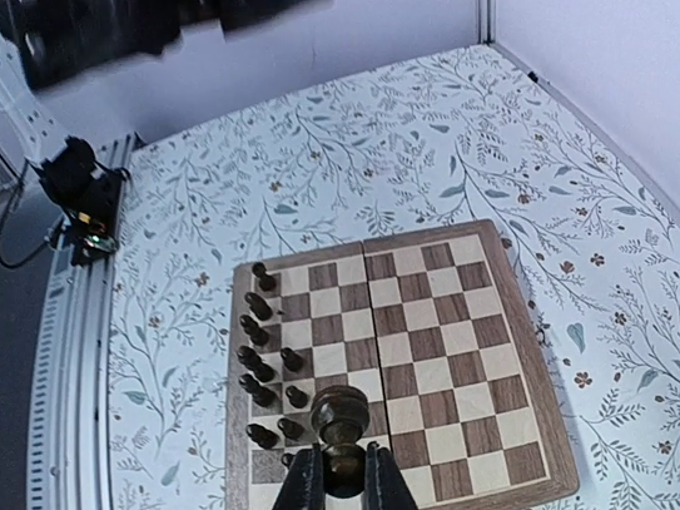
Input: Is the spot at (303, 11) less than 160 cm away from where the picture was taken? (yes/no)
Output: Yes
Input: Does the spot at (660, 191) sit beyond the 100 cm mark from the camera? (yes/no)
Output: No
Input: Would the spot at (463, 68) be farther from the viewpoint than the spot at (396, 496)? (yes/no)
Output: Yes
